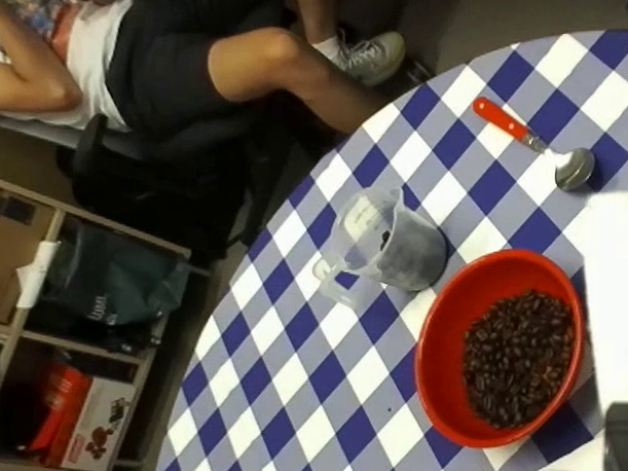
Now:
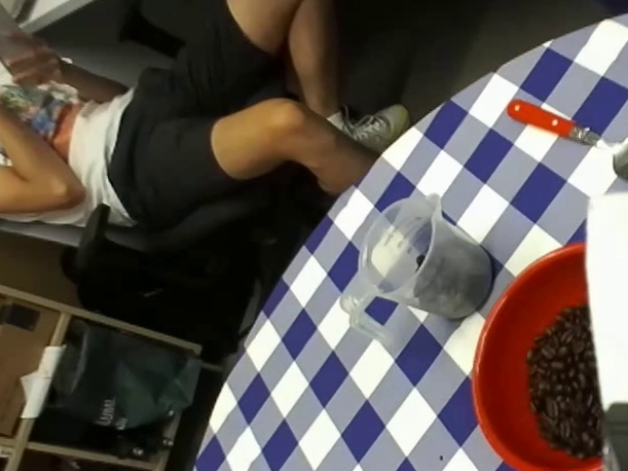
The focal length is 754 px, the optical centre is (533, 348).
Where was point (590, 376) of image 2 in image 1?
[512, 361]
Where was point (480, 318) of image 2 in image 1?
[432, 293]
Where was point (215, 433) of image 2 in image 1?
[200, 360]
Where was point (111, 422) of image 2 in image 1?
[102, 317]
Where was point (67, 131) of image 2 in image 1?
[65, 32]
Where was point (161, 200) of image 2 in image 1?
[158, 114]
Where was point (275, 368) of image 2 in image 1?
[256, 309]
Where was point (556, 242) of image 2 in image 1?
[502, 236]
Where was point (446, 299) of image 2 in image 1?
[403, 277]
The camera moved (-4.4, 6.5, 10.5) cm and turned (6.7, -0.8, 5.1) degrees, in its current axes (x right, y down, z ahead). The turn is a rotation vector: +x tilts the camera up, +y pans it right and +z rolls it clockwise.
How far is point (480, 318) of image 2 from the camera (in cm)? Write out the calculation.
In image 1: (432, 293)
Lens distortion: small
Without the rotation = (432, 293) rotated by (-6.7, 0.8, -5.1) degrees = (442, 390)
Shift in y = 390 - 318 = 72 px
Pixels from centre = 390 - 348 = 42 px
Depth = (focal length * move down - pixels from centre * move ahead) / shift = (754 * 6.5 - 42 * 10.5) / 72 = (4901 - 441) / 72 = 4460 / 72 = 61.9 cm
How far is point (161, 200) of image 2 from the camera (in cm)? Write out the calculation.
In image 1: (158, 114)
Lens distortion: small
Without the rotation = (158, 114) rotated by (-6.7, 0.8, -5.1) degrees = (166, 241)
Shift in y = 241 - 200 = 41 px
Pixels from centre = 241 - 348 = -107 px
Depth = (focal length * move down - pixels from centre * move ahead) / shift = (754 * 6.5 - (-107) * 10.5) / 41 = (4901 - (-1123.5)) / 41 = 6024.5 / 41 = 146.9 cm
